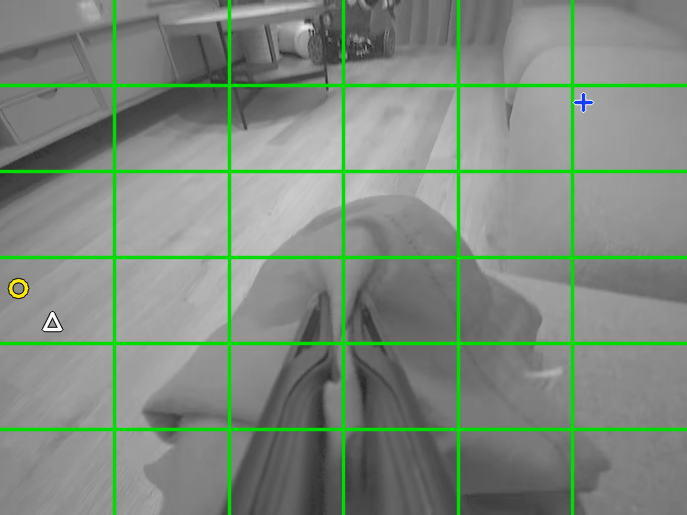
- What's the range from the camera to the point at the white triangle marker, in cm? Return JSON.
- {"value_cm": 81.8}
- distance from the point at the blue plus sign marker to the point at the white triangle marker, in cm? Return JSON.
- {"value_cm": 129.0}
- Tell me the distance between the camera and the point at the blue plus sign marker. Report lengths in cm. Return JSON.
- {"value_cm": 71.2}
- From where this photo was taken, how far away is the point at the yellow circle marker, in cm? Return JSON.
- {"value_cm": 91.8}
